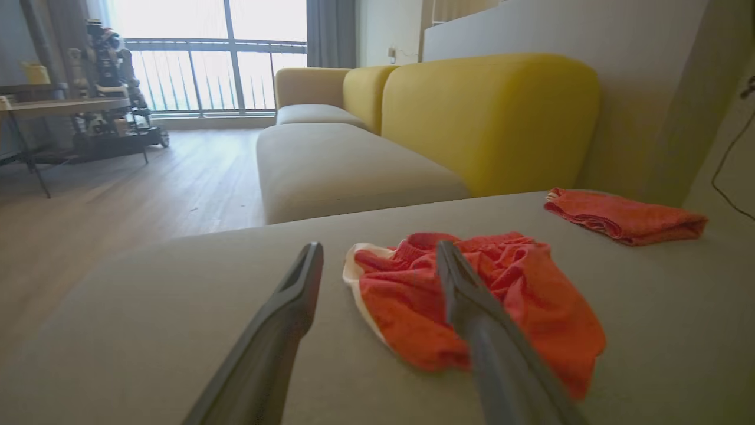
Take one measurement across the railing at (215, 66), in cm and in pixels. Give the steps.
Real size ≈ 85.0 cm
Endpoints: (215, 39), (215, 114)
Size in the image = 114 − 39 = 75 px
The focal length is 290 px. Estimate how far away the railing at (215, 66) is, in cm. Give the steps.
Distance from the camera = focal length × real size ÷ size in the image = 290 × 85.0 ÷ 75 = 328.7 cm
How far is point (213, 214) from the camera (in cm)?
141.1
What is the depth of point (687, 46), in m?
0.593
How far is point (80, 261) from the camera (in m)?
1.026
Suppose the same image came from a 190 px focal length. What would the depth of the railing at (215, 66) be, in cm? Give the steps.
Distance from the camera = focal length × real size ÷ size in the image = 190 × 85.0 ÷ 75 = 215.3 cm
